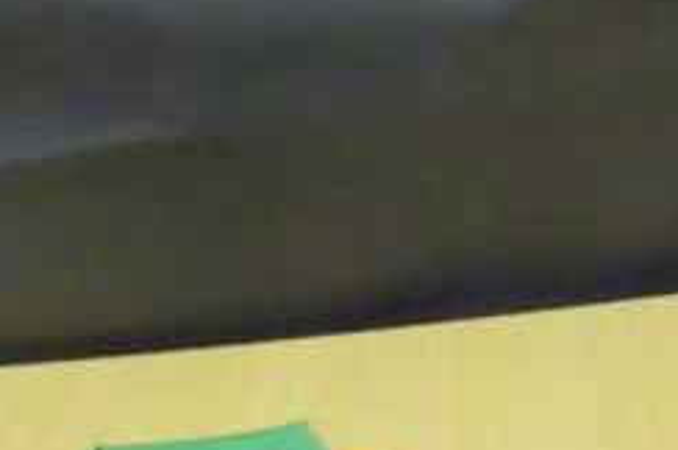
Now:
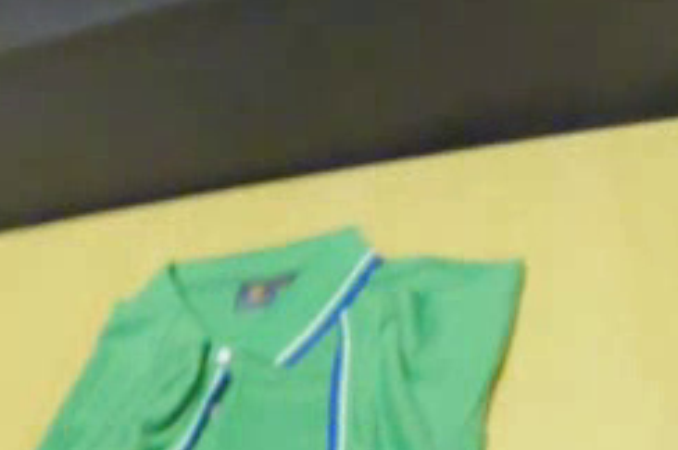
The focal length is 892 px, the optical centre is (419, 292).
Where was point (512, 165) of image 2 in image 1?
[475, 338]
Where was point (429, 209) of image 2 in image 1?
[386, 389]
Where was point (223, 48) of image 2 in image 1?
[153, 194]
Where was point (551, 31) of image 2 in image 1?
[527, 192]
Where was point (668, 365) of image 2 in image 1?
out of view
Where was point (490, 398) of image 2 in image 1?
out of view
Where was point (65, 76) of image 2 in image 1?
out of view
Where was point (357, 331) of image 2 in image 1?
out of view
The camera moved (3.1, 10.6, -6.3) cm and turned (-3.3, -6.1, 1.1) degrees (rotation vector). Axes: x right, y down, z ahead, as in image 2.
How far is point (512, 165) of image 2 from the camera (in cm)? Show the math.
Match in image 1: (475, 338)
Lens distortion: too large to triangulate
Depth ≈ 65.0 cm
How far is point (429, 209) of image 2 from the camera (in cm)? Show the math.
Match in image 1: (386, 389)
Lens distortion: too large to triangulate
Depth ≈ 62.8 cm
